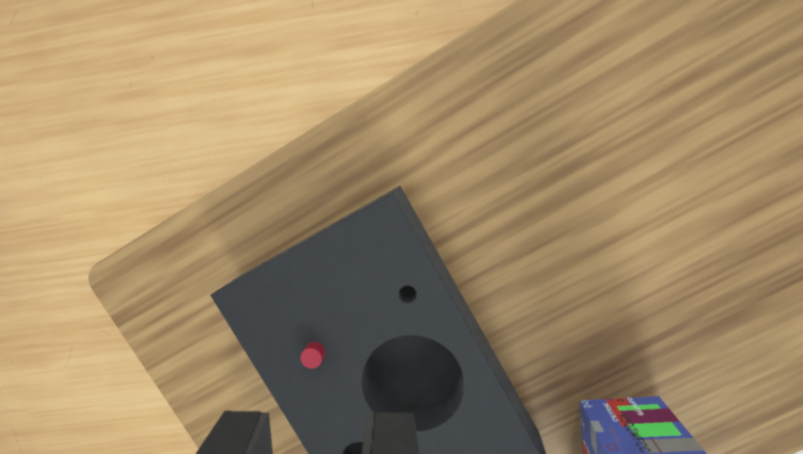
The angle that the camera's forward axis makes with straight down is 10°.
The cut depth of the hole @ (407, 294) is 1 cm.
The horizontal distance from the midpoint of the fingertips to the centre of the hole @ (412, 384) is 4 cm.
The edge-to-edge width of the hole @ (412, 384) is 4 cm.
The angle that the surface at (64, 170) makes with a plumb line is 90°.
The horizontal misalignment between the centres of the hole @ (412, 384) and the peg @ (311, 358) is 4 cm.
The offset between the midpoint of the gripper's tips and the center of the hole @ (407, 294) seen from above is 1 cm.
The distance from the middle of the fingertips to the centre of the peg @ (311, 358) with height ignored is 3 cm.
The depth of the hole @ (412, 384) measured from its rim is 2 cm.
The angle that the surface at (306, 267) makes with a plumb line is 90°.
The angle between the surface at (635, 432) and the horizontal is 90°.
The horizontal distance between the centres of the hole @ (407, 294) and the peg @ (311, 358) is 4 cm.
